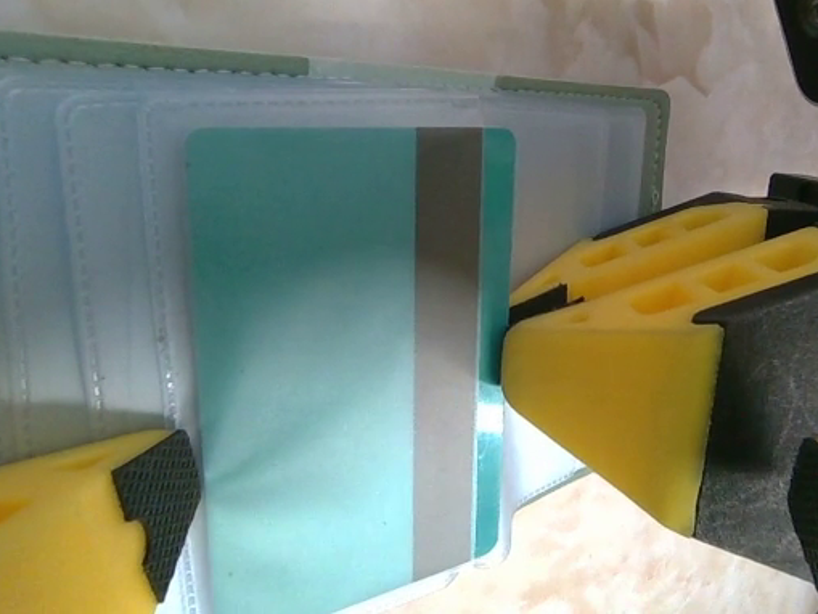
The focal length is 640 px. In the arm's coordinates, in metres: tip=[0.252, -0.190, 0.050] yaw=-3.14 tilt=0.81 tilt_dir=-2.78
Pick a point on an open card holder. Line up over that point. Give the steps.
Open card holder: at (577, 148)
Going straight down, the gripper lands at: (398, 412)
Offset right in the image ≈ 0.062 m
Offset up in the image ≈ 0.042 m
Image right, in the arm's axes = (cos(yaw), sin(yaw)) = (cos(-3.14), sin(-3.14)) = (-1.000, -0.002)
Image up, in the arm's axes = (-sin(yaw), cos(yaw)) = (0.002, -1.000)
Move = offset right × image right + offset up × image up = 0.062 × (-1.000, -0.002) + 0.042 × (0.002, -1.000) = (-0.062, -0.042) m
Goal = tip + move = (0.252, -0.190) + (-0.062, -0.042) = (0.190, -0.232) m
Length of the move = √((-0.062)² + (-0.042)²) = 0.075 m
Lined up before the move (within 0.02 m)? 0.075 ≥ 0.02, so no
